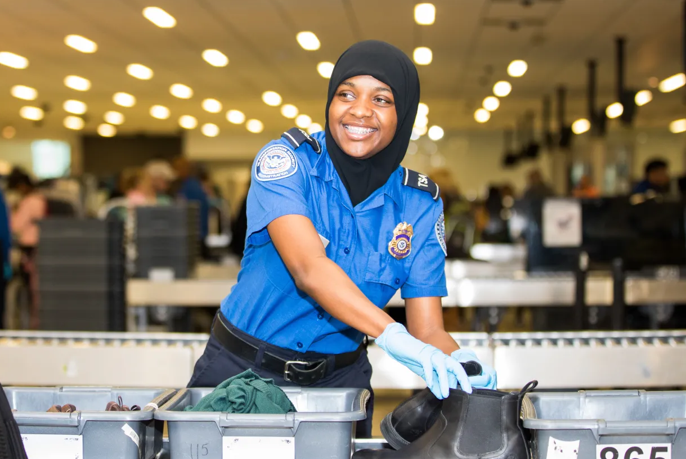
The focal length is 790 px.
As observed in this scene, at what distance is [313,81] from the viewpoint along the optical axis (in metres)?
11.5

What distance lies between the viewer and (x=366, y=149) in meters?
1.55

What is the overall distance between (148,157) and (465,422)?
766 inches

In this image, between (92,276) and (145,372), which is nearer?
(145,372)

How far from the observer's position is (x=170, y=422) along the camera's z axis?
1251mm

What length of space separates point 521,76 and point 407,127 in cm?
1005

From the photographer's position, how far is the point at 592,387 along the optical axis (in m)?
2.65

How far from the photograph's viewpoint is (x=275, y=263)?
5.24 ft

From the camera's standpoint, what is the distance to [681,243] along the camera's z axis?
502 centimetres

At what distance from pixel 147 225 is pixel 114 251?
1.70ft

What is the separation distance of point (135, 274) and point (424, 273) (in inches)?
133

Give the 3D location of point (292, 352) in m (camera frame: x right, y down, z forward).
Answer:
(-0.10, 0.25, 1.62)

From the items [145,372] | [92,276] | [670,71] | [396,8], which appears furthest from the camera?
[670,71]

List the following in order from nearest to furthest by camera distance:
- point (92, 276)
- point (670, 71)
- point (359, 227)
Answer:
point (359, 227), point (92, 276), point (670, 71)

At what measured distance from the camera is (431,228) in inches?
64.8

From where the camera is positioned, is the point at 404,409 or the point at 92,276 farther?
the point at 92,276

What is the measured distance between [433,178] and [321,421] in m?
6.62

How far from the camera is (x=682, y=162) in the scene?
18.4 metres

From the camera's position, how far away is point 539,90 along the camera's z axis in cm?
1260

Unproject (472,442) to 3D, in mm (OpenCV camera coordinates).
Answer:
(193, 319, 1173)

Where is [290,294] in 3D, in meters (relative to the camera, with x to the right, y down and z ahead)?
(-0.11, 0.13, 1.59)

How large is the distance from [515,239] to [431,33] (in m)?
3.15

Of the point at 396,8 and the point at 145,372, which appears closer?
the point at 145,372
